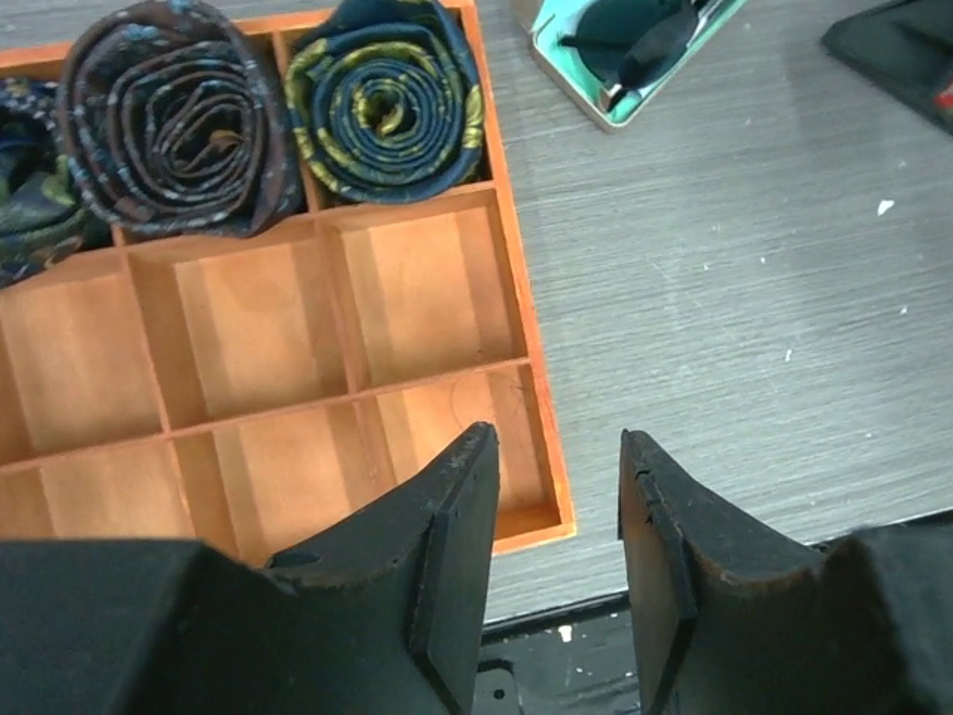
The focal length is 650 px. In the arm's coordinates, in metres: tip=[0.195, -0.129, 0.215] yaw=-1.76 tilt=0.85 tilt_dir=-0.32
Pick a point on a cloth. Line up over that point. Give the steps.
Cloth: at (179, 148)
Going straight down, the gripper lands at: (504, 383)
Offset right in the image ≈ -0.149 m
Offset up in the image ≈ 0.110 m
Image right, in the arm's axes = (cos(yaw), sin(yaw)) = (cos(-1.76), sin(-1.76)) = (-0.188, -0.982)
Image up, in the arm's axes = (-sin(yaw), cos(yaw)) = (0.982, -0.188)
Move = offset right × image right + offset up × image up = -0.149 × (-0.188, -0.982) + 0.110 × (0.982, -0.188) = (0.136, 0.126) m
New position = tip + move = (0.195, -0.129) + (0.136, 0.126) = (0.331, -0.003) m
Distance to move = √(0.136² + 0.126²) = 0.185 m
Lined up already (within 0.02 m)? 0.185 ≥ 0.02, so no
